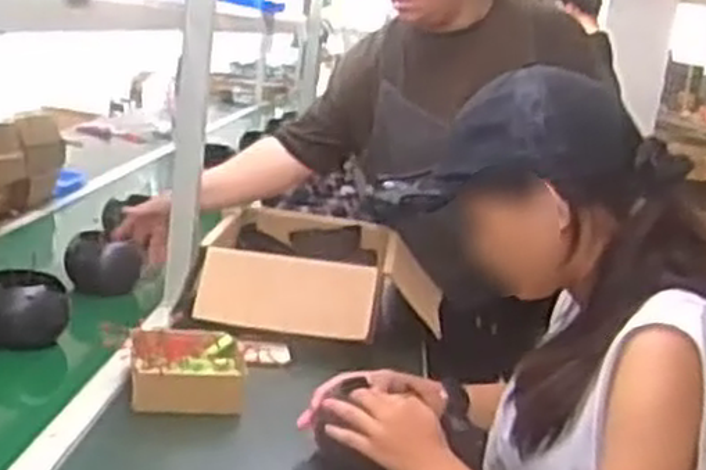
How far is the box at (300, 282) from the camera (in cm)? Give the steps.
Opposite edges: (199, 262), (441, 296)
Real size: about 40.3 cm
Apparent size = sqrt((441 - 199)^2 + (296 - 262)^2) = 244 px
Focal length: about 1020 px
Depth = focal length * real size / apparent size = 1020 * 40.3 / 244 = 168.5 cm
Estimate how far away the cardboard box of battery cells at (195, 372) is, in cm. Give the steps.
Opposite edges: (129, 372), (247, 372)
Real size: about 15.2 cm
Apparent size = 247 - 129 = 118 px
Depth = focal length * real size / apparent size = 1020 * 15.2 / 118 = 131.4 cm
